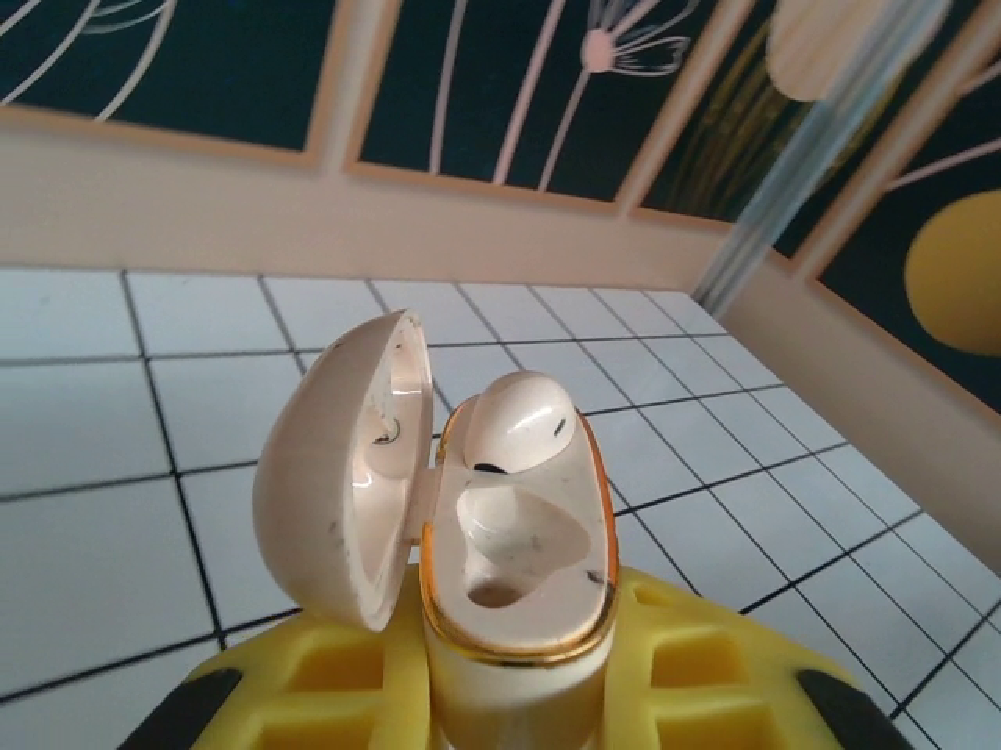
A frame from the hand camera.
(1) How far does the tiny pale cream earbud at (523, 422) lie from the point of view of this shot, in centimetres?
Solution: 8.7 cm.
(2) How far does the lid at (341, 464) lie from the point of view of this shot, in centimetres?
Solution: 6.1 cm.
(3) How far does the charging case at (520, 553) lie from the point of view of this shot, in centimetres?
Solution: 7.6 cm.
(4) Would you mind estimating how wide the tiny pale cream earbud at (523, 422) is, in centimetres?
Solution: 1.6 cm.
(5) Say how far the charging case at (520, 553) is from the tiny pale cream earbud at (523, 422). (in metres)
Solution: 0.019 m.
